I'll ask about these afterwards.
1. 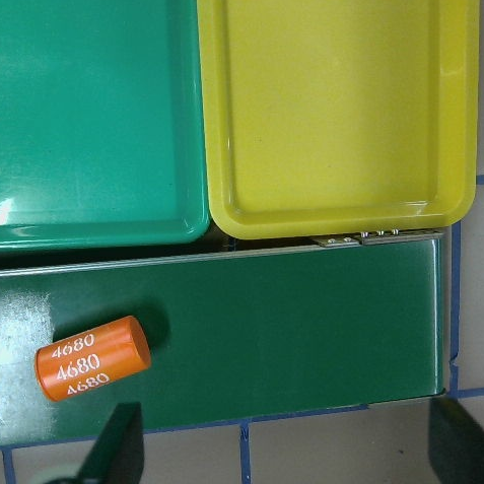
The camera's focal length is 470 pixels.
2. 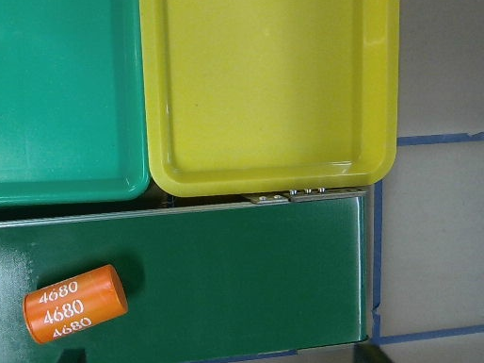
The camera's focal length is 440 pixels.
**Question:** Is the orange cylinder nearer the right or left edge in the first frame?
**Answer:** left

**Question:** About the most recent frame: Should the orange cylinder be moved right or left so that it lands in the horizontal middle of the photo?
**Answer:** right

